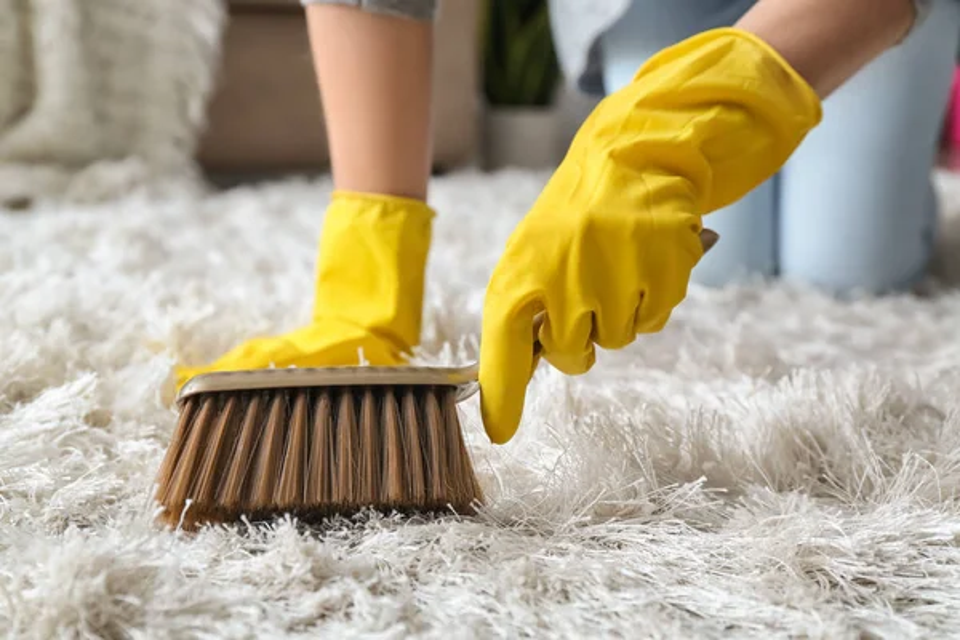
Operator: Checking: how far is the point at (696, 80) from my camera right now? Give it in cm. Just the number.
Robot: 70.1
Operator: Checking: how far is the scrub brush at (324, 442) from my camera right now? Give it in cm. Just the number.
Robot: 68.1
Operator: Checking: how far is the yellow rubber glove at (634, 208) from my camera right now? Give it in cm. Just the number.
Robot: 68.5
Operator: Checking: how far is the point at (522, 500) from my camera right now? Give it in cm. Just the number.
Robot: 68.3
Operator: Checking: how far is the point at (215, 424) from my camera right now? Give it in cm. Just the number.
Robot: 69.4
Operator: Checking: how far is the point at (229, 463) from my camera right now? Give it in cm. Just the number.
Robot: 67.8
